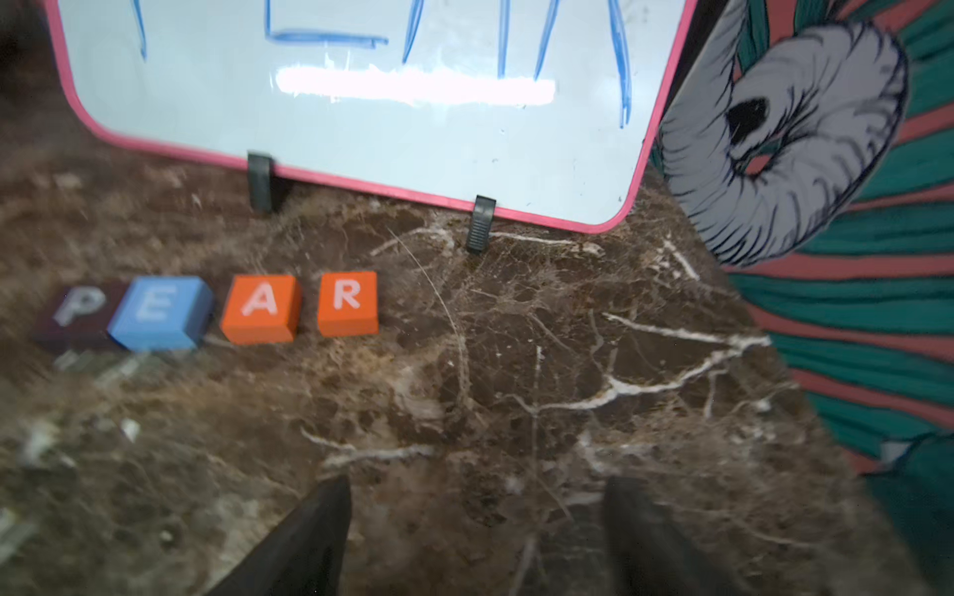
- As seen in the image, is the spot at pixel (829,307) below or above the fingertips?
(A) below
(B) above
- B
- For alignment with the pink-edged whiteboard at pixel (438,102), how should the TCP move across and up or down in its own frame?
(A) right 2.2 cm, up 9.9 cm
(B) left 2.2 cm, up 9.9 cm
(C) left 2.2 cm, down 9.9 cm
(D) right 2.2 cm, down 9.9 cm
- B
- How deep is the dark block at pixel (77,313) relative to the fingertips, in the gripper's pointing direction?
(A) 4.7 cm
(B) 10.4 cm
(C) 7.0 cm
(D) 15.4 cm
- C
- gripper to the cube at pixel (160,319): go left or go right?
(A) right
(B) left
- B
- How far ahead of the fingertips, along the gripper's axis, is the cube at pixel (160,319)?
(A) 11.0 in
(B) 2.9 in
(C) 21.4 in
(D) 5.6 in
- B
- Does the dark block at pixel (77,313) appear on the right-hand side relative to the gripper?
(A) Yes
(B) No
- B
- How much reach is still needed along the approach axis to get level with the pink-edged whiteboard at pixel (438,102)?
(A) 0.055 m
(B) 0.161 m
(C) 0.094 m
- B
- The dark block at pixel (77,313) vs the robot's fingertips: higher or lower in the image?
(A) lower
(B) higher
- B
